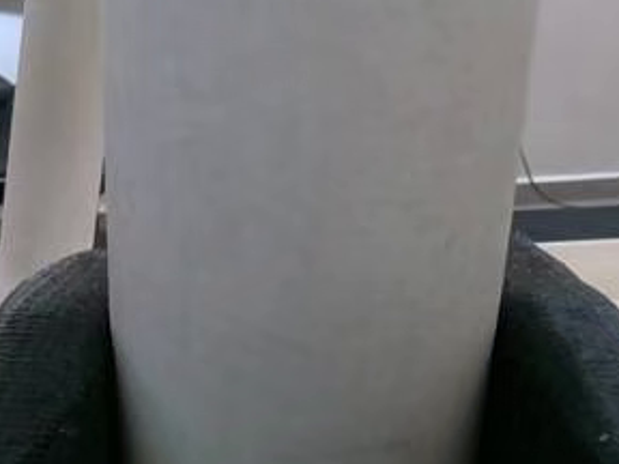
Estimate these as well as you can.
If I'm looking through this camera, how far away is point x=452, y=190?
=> Roughly 6.5 centimeters.
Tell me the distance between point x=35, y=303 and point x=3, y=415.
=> Roughly 1.5 centimeters.
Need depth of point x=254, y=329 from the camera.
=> Roughly 6.5 centimeters.
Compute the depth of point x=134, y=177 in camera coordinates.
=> Roughly 6.5 centimeters.
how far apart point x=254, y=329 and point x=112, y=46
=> Roughly 2.3 centimeters.
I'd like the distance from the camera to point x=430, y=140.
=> Roughly 6.3 centimeters.
